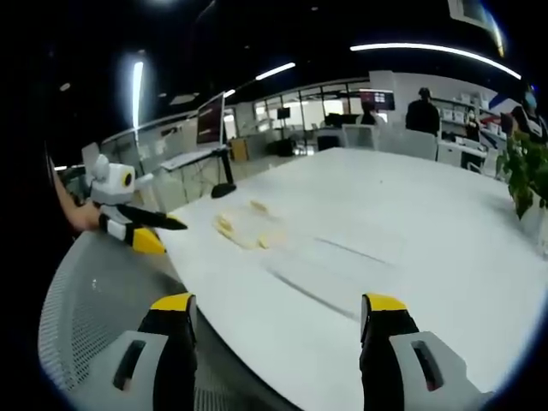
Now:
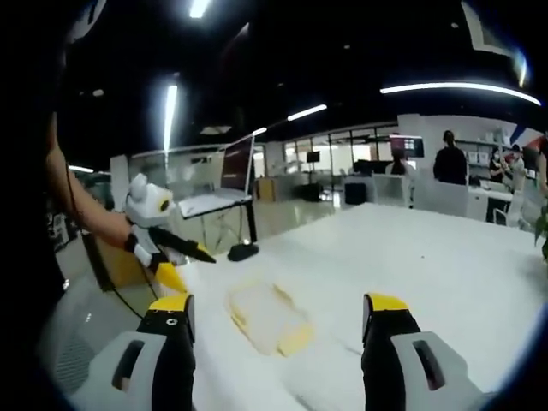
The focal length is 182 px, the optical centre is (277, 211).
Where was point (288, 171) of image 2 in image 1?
[260, 129]
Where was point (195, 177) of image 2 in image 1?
[167, 149]
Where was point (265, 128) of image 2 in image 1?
[234, 90]
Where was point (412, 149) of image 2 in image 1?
[382, 102]
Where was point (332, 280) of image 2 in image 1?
[300, 198]
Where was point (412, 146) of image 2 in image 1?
[382, 100]
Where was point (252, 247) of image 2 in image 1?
[231, 186]
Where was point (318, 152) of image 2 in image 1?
[288, 108]
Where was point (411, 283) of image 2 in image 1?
[370, 197]
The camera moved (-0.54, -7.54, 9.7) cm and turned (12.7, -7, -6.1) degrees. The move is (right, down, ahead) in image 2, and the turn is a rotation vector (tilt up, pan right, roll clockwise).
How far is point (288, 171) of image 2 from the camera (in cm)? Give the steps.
Match in image 1: (260, 129)
Lens distortion: too large to triangulate
Depth ~ 531.9 cm
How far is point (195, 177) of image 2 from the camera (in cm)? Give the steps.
Match in image 1: (167, 149)
Lens distortion: too large to triangulate
Depth ~ 492.6 cm
